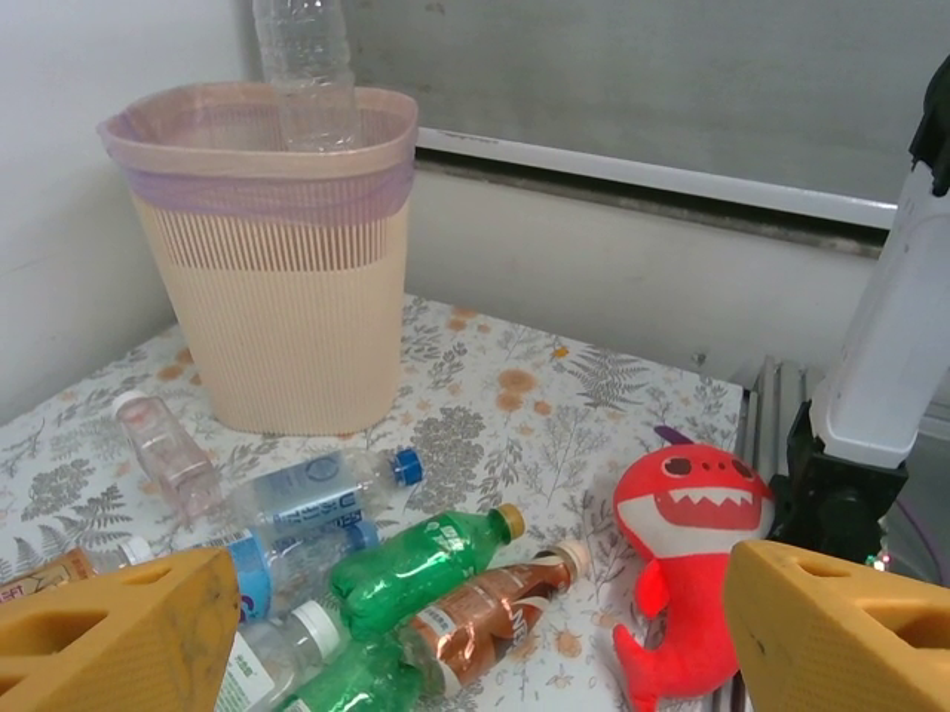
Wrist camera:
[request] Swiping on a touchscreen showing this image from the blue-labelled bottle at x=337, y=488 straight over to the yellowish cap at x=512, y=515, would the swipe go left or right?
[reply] Right
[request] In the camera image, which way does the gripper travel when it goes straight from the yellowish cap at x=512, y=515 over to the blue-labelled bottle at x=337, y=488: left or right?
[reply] Left
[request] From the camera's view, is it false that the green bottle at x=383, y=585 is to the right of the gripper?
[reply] Yes
